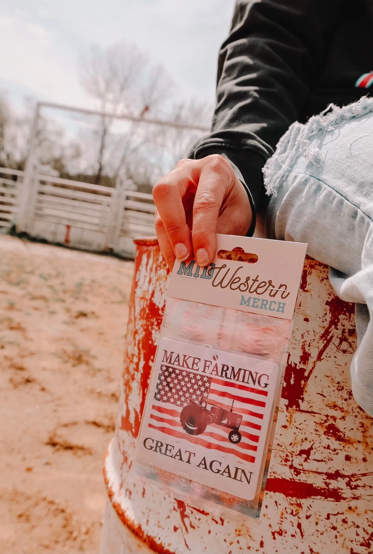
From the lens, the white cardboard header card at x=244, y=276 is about 12.2in away.
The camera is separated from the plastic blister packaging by 11.9in.
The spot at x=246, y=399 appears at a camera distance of 11.6in.
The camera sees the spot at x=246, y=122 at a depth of 17.3in.
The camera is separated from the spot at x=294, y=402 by 14.6in.
